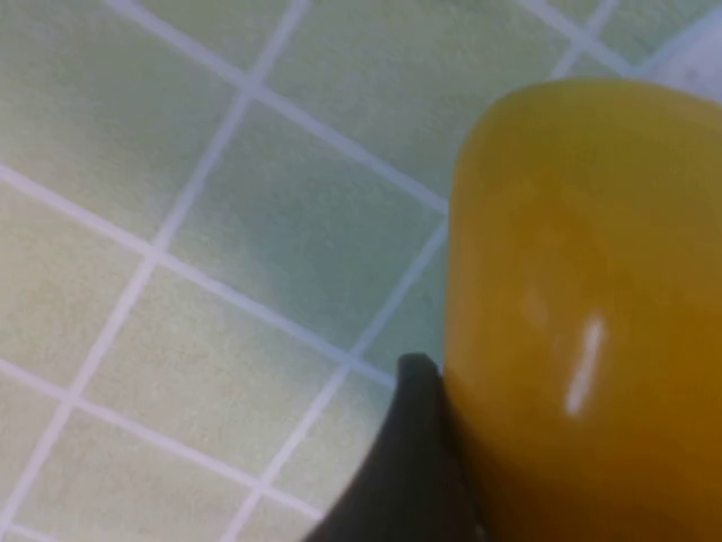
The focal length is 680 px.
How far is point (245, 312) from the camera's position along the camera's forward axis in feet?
0.492

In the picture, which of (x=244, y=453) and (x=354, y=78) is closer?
(x=354, y=78)

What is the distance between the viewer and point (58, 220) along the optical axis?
139 mm

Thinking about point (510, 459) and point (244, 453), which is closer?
point (510, 459)

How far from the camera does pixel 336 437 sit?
16.4cm

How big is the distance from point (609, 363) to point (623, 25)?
0.085 metres

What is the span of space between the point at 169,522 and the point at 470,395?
0.108m

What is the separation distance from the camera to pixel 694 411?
0.243ft

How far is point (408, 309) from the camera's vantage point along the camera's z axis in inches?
6.02

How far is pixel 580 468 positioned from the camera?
0.258 ft

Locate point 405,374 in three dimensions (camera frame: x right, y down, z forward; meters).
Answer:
(0.009, 0.015, 0.109)

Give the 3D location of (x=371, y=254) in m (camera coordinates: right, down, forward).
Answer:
(0.004, -0.005, 0.147)

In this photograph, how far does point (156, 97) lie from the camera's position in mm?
132

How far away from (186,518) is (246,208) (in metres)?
0.081

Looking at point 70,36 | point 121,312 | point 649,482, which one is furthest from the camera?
point 121,312

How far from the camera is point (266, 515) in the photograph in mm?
171

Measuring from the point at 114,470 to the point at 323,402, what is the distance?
0.170 feet

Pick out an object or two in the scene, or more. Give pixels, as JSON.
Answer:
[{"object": "yellow mango", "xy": [586, 294]}]
